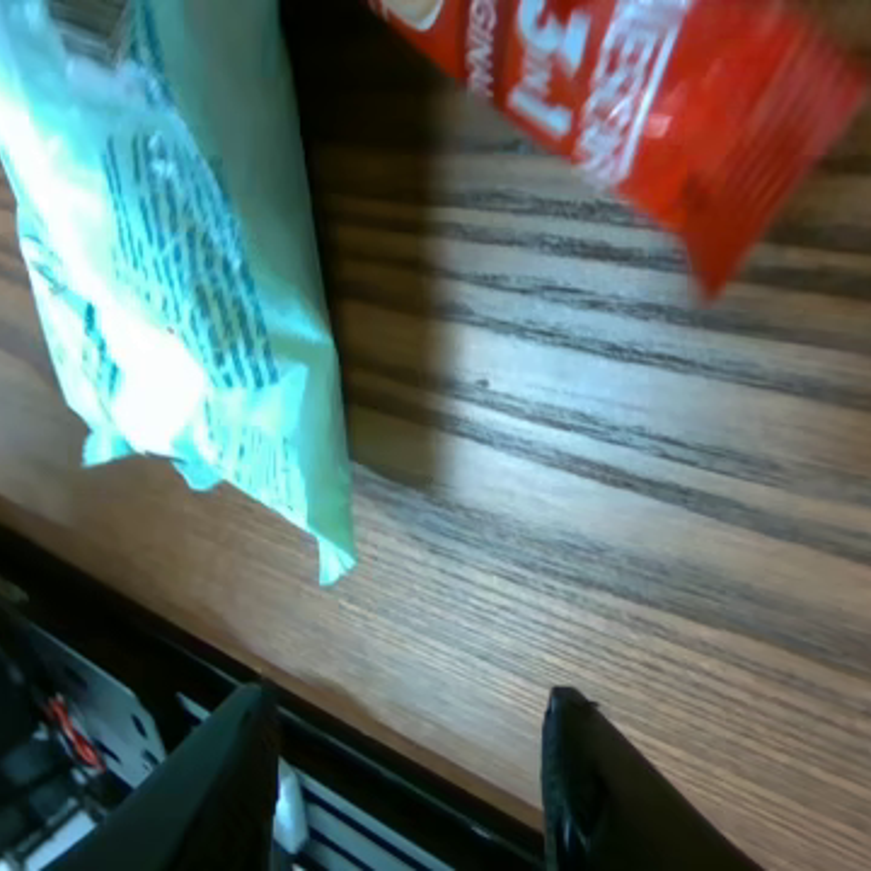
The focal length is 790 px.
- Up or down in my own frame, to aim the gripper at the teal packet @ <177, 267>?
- up
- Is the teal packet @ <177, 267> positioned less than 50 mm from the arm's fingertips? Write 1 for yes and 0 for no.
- 0
